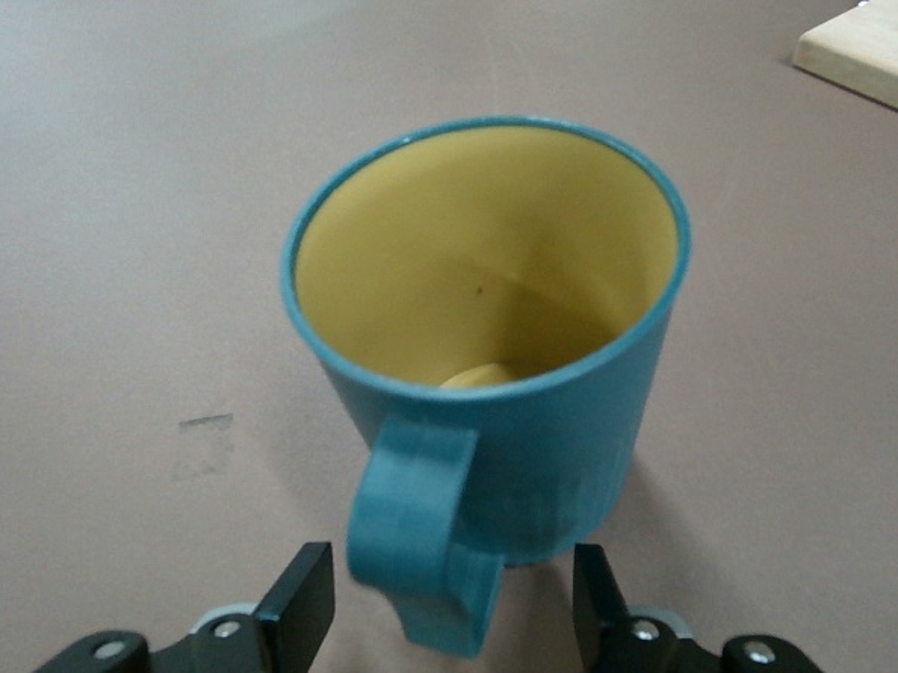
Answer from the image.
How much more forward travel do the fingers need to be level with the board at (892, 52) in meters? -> about 0.153 meters
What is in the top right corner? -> It is the corner of a pale, flat piece that looks like wood.
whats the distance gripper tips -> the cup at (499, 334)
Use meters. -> about 0.080 meters
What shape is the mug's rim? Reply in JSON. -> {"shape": "round"}
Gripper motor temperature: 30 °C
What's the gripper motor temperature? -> 30 °C
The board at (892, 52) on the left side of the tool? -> no
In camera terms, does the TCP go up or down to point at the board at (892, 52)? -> up
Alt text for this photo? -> A blue mug with a yellow interior stands on a plain surface between two black gripper fingers.
